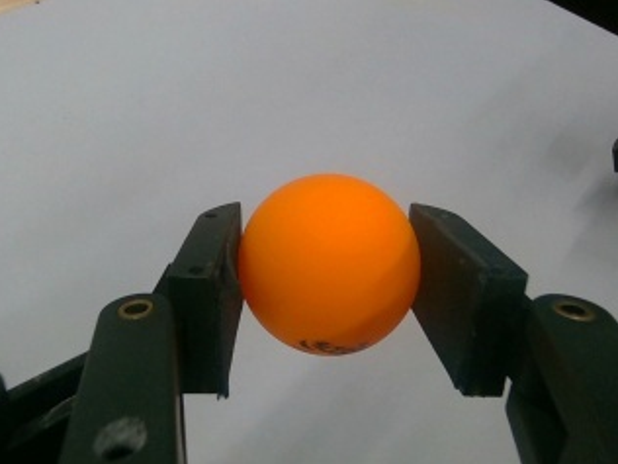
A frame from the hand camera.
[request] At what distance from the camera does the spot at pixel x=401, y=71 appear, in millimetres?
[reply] About 337 mm.
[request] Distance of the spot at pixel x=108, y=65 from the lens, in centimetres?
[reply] About 28.2 cm.
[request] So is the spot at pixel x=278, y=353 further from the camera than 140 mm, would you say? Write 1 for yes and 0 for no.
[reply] 1
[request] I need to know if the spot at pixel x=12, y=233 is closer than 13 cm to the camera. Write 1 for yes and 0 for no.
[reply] 0
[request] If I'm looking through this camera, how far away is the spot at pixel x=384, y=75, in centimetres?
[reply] About 33.0 cm.
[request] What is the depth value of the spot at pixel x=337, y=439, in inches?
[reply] About 7.3 in.
